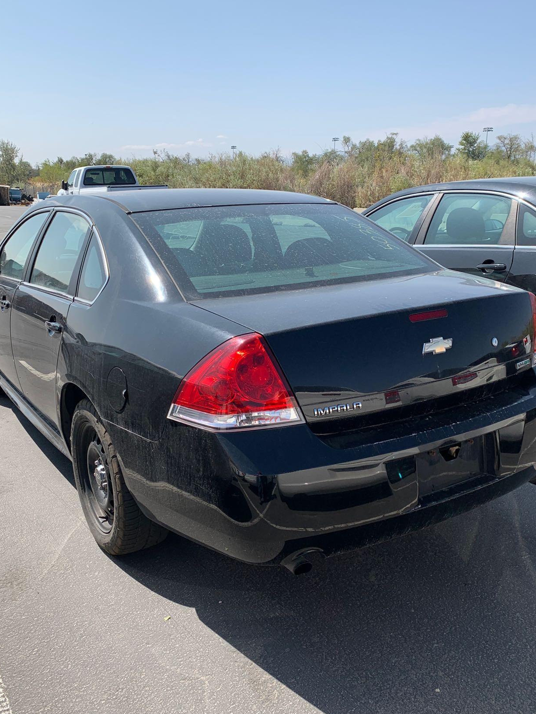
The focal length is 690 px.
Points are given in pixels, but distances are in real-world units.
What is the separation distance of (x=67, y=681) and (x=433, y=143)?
35373mm

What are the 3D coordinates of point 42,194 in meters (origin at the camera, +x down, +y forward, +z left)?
(-6.97, 29.65, 9.66)

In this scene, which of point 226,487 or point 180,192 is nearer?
point 226,487

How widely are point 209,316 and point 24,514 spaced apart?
189cm

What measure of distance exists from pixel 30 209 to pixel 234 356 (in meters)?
2.89

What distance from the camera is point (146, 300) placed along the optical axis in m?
2.79

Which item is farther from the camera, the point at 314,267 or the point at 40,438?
the point at 40,438

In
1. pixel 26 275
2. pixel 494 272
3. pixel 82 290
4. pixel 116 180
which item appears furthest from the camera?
pixel 116 180

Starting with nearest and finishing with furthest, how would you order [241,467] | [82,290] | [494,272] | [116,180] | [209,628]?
1. [241,467]
2. [209,628]
3. [82,290]
4. [494,272]
5. [116,180]

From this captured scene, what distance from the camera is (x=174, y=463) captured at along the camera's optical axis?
243 cm

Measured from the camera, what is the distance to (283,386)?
2273mm

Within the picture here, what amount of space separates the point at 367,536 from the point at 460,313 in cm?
91

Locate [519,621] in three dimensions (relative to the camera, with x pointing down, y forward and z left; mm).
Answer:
(1025, 2666, -973)

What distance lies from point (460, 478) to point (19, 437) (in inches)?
133

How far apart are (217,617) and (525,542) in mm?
1509

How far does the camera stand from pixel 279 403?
2.27 m

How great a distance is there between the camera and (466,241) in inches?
221

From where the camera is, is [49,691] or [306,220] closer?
[49,691]

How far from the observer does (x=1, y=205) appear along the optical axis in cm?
4469

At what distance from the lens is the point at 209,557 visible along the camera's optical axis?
3.21m

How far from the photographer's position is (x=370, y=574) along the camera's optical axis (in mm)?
3036

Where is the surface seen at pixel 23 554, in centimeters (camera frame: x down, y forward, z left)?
(95, 329, 118)

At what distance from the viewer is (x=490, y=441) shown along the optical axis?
261 cm
